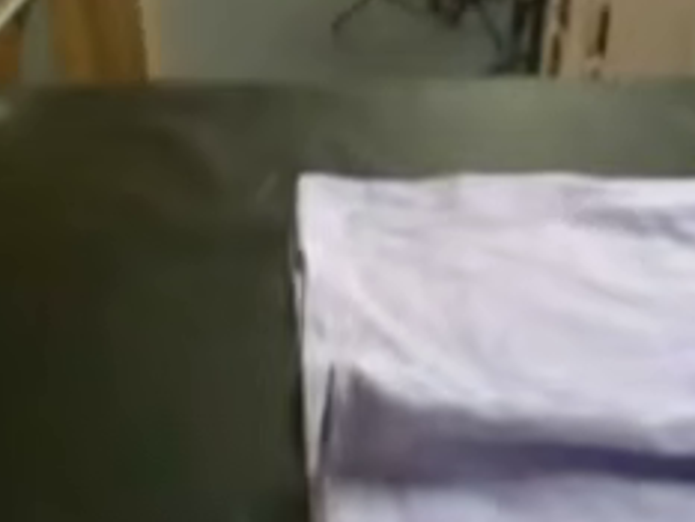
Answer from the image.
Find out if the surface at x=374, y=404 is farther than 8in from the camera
Yes
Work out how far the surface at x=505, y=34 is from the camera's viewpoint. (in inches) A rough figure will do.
130in
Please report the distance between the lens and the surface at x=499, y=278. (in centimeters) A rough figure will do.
40cm
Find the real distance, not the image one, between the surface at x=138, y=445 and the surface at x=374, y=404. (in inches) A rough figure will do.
3in
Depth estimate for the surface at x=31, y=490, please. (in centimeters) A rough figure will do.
30cm
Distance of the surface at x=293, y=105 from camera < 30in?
Yes
